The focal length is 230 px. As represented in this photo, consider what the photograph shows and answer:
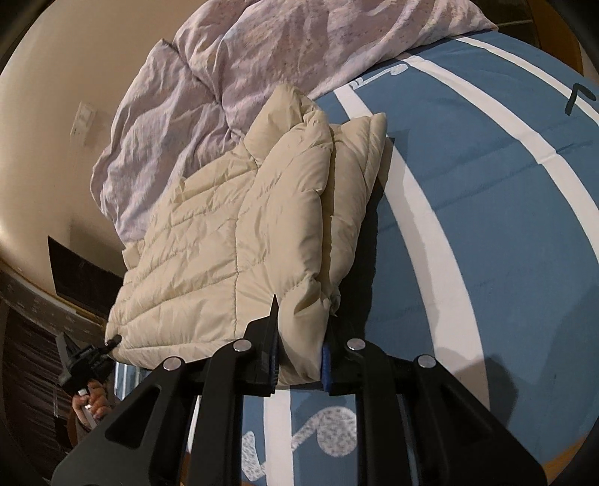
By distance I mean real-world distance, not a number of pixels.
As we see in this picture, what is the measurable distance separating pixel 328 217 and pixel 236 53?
396mm

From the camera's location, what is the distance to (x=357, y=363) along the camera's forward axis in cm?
7.2

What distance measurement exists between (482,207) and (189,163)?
55.2cm

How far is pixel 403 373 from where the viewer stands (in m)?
0.07

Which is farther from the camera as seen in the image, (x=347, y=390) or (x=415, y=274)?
(x=415, y=274)

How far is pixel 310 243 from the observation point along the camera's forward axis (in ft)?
0.38

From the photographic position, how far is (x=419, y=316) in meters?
0.13

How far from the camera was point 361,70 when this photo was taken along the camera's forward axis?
30.0cm

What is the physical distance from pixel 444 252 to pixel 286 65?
0.39 meters

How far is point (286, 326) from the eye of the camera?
91 millimetres

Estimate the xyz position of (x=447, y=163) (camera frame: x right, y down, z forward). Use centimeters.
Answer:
(12.7, -6.9, 15.8)

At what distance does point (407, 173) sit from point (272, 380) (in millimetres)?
189

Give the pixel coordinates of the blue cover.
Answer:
(505,243)

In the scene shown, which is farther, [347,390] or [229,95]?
[229,95]

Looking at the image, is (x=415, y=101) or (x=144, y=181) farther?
(x=144, y=181)

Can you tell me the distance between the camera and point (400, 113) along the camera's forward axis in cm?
21.7

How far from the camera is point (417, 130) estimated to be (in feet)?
0.63

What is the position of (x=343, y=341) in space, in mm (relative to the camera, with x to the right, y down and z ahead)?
(17, 37, 81)
